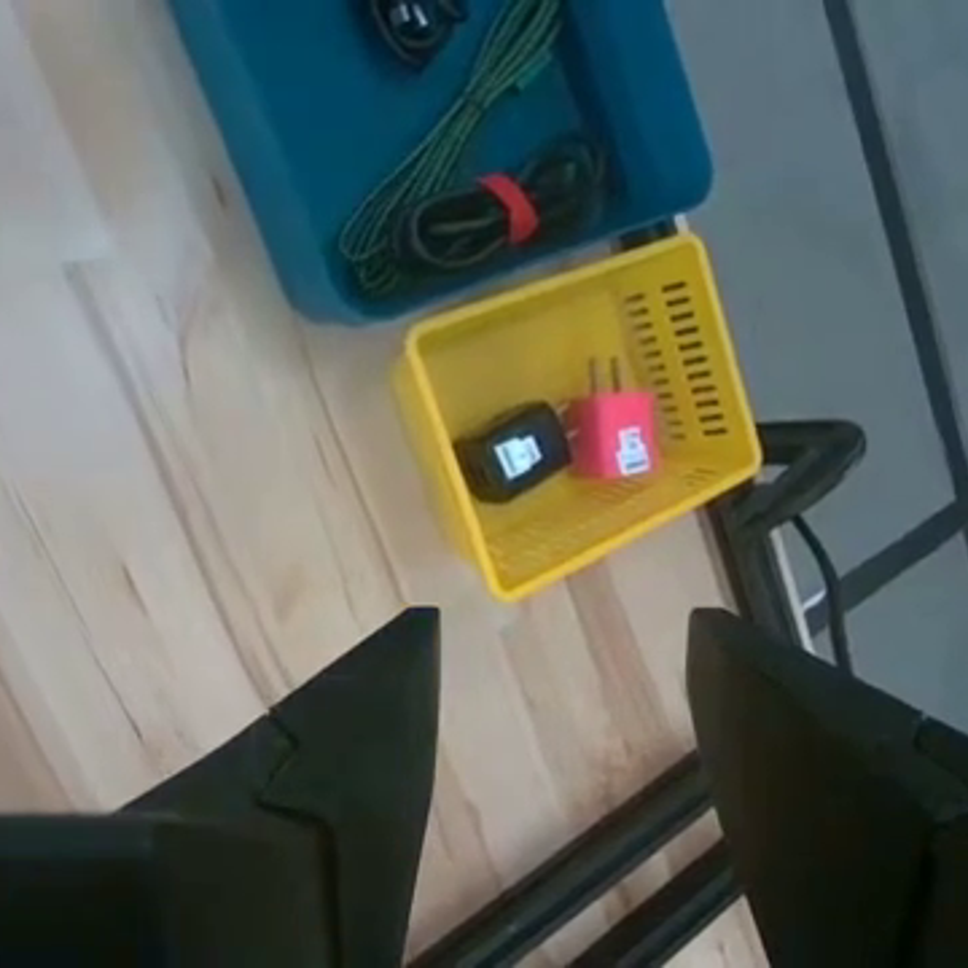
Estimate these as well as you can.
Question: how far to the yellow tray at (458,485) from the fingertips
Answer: 0.225 m

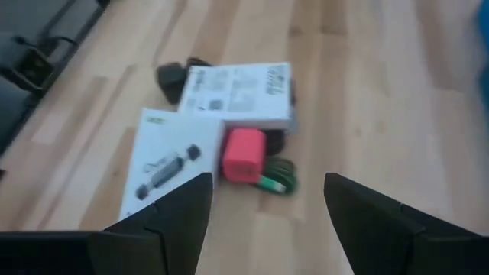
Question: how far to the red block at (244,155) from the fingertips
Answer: 0.108 m

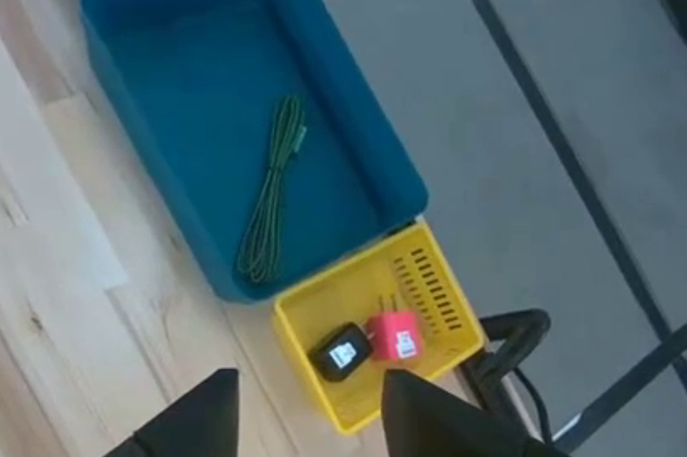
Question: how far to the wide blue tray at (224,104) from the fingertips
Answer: 0.408 m

